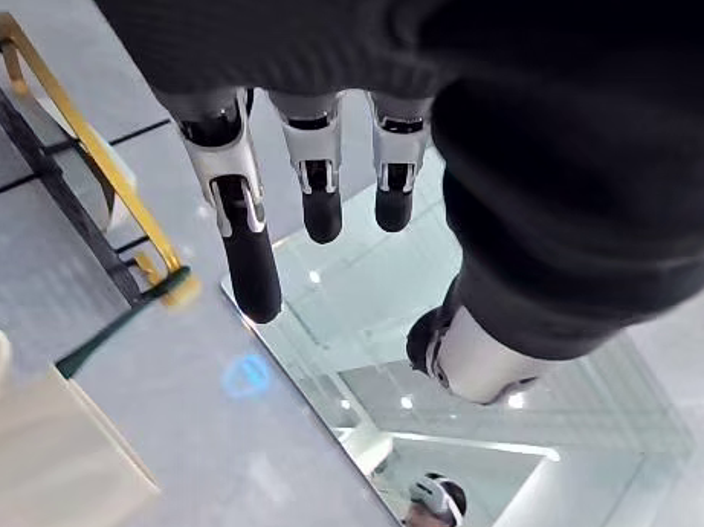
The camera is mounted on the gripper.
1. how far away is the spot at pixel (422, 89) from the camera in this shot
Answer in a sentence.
In this image, the depth of the spot at pixel (422, 89) is roughly 6.2 cm.
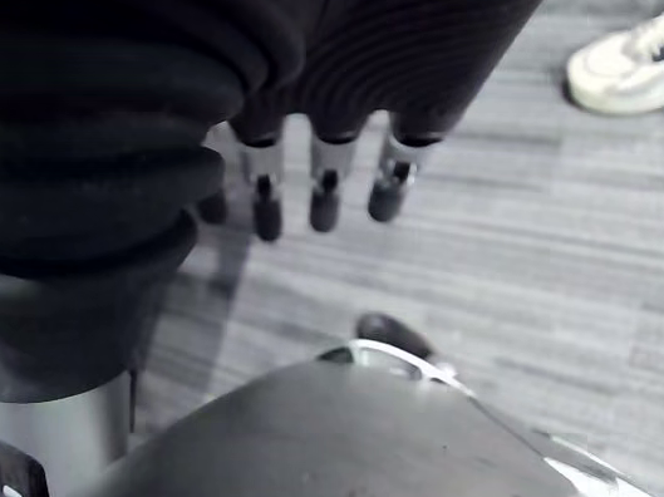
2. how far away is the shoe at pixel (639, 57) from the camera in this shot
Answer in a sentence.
In this image, the depth of the shoe at pixel (639, 57) is roughly 50.5 cm.
